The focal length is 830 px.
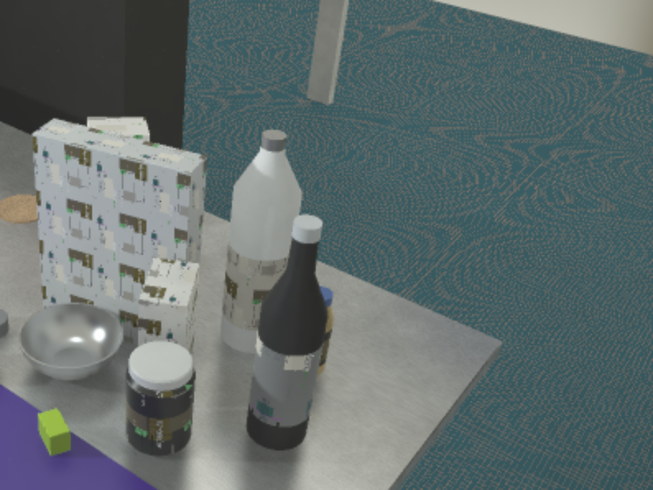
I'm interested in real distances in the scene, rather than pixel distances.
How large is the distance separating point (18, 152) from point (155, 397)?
83.8cm

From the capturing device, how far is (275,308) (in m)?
0.907

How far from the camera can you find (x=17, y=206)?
137.5cm

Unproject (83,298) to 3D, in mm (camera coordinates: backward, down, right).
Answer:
(-1110, 73, -335)

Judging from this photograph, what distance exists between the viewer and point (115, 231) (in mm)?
1037

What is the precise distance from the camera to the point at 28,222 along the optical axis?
1.344m

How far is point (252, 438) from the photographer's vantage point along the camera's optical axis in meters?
1.008

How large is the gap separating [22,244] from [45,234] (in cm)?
24.6

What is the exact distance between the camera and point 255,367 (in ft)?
3.156

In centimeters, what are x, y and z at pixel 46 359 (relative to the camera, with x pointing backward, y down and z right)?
(-106.3, 15.2, -37.2)

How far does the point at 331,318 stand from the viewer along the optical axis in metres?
1.091

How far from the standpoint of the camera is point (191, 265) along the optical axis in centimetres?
102.1

